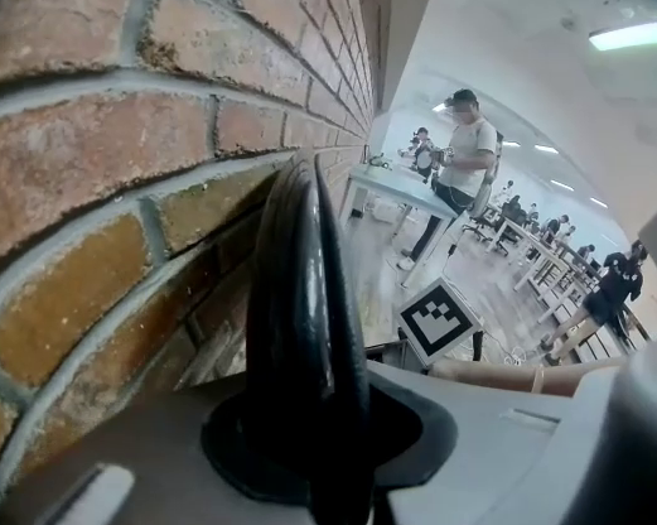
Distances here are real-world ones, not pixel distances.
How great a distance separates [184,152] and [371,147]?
2484mm

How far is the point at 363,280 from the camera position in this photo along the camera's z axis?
1574mm

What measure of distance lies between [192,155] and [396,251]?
223.0cm

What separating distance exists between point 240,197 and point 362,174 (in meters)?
1.284

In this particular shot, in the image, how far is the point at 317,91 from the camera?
0.247m

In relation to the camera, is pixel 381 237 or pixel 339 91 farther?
pixel 381 237

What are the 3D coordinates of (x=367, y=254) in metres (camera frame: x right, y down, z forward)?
(0.399, -0.085, 1.930)

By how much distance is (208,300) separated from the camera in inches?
6.95

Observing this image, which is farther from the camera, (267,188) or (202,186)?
(267,188)

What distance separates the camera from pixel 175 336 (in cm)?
13.5

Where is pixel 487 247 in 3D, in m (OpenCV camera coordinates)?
(3.121, -0.305, 3.145)

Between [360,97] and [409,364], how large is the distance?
882 mm

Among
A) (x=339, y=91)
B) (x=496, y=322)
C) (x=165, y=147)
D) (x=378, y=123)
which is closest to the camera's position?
(x=165, y=147)

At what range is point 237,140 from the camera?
14.0 cm

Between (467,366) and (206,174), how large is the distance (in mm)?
311

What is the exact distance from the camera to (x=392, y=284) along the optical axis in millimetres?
1635

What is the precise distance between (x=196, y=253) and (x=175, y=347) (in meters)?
0.090

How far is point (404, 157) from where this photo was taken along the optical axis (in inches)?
138.81

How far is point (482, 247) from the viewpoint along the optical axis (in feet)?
11.095

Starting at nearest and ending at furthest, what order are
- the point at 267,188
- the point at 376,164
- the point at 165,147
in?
the point at 165,147, the point at 267,188, the point at 376,164

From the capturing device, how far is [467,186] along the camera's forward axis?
1440 mm

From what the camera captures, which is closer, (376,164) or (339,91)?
(339,91)

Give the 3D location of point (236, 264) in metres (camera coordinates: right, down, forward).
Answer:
(-0.109, 0.002, 0.213)
